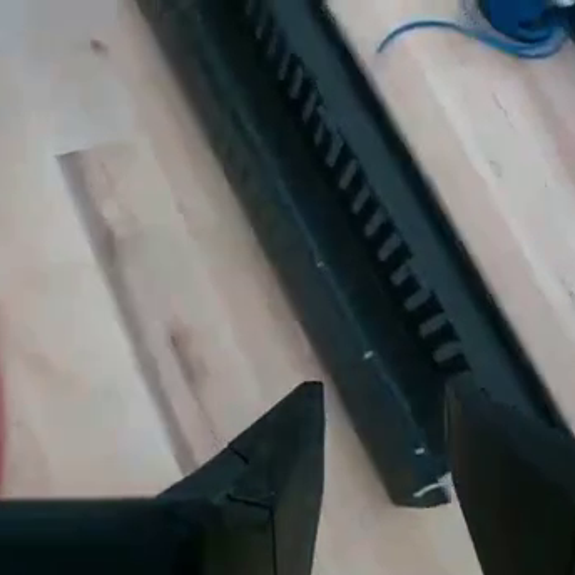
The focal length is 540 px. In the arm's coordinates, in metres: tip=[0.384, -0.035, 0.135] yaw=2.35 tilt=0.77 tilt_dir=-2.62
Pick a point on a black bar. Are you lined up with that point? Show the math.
Black bar: at (348, 251)
Where the gripper would land if lowered vertically: (280, 463)
Error right in the picture: about 0.030 m
Error up in the picture: about 0.103 m
Picture right, in the arm's axes = (cos(yaw), sin(yaw)) = (cos(2.35), sin(2.35)) = (-0.703, 0.711)
Picture up, in the arm's axes = (-sin(yaw), cos(yaw)) = (-0.711, -0.703)
Move = error right * picture right + error up * picture up = 0.030 * (-0.703, 0.711) + 0.103 * (-0.711, -0.703) = (-0.094, -0.051) m
New position = tip + move = (0.384, -0.035) + (-0.094, -0.051) = (0.290, -0.086) m
Distance to move = sqrt((-0.094)^2 + (-0.051)^2) = 0.107 m
Lined up (within 0.02 m)? 0.107 >= 0.02, so no
